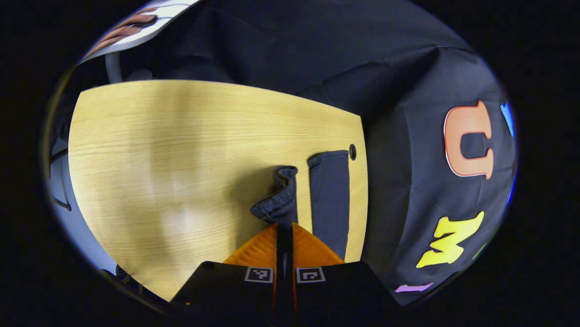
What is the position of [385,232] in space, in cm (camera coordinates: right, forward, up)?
(41.4, 52.5, -33.5)

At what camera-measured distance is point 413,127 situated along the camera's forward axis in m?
0.41

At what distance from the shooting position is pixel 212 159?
7.04 inches

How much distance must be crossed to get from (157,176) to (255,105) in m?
0.18

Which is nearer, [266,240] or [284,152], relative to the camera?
[266,240]

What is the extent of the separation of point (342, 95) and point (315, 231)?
60.2 centimetres

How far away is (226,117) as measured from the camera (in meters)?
0.19

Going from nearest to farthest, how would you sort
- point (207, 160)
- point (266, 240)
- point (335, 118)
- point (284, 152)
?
1. point (266, 240)
2. point (207, 160)
3. point (284, 152)
4. point (335, 118)

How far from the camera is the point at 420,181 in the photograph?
1.359 ft

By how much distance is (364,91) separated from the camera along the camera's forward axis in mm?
521

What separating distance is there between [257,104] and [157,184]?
0.621 feet

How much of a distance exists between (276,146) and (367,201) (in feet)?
1.71

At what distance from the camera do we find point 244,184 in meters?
0.21

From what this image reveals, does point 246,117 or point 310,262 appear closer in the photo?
point 310,262

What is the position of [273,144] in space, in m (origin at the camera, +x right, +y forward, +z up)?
(-0.026, 0.246, 0.034)

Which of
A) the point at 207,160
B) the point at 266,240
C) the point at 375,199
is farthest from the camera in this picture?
the point at 375,199

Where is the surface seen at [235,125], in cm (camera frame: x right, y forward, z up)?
(-7.4, 20.2, 5.9)

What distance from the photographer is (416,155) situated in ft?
1.37

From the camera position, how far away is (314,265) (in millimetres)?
76

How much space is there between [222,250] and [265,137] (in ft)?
0.66

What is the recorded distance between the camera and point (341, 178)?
388 mm

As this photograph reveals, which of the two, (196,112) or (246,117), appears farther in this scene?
(246,117)

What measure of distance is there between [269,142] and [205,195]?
0.13 metres
